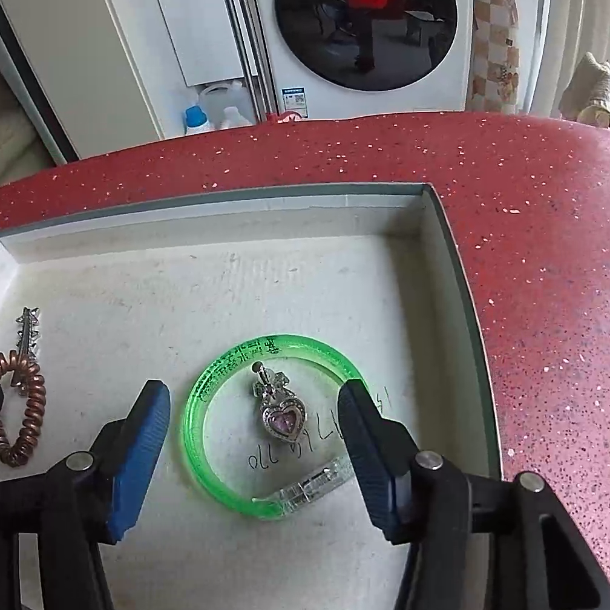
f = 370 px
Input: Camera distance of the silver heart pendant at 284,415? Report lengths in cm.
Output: approx. 14.5 cm
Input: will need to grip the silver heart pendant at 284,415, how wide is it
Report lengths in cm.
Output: approx. 1.6 cm
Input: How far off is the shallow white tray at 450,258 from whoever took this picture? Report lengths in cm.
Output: approx. 14.3 cm
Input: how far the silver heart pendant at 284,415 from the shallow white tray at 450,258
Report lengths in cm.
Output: approx. 9.7 cm
